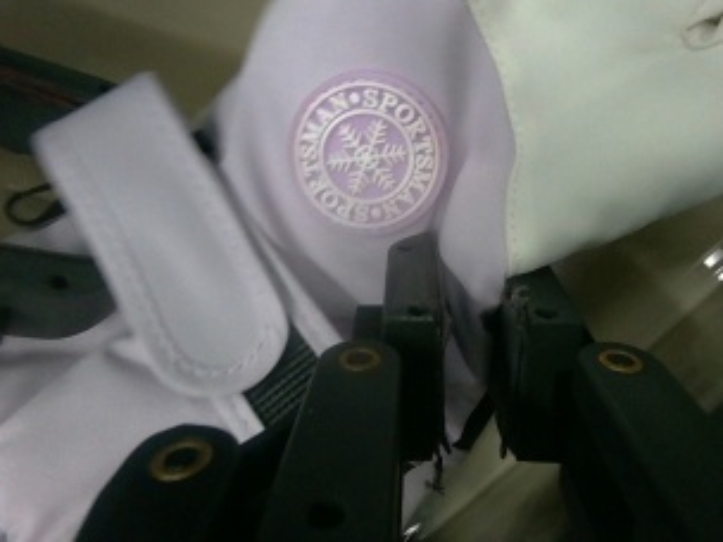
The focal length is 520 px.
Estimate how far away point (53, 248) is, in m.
0.109
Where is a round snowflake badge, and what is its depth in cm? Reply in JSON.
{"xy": [369, 141], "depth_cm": 7.9}
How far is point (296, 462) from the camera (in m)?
0.052
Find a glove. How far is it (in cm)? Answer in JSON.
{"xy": [512, 110], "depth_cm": 7.7}
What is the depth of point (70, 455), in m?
0.081
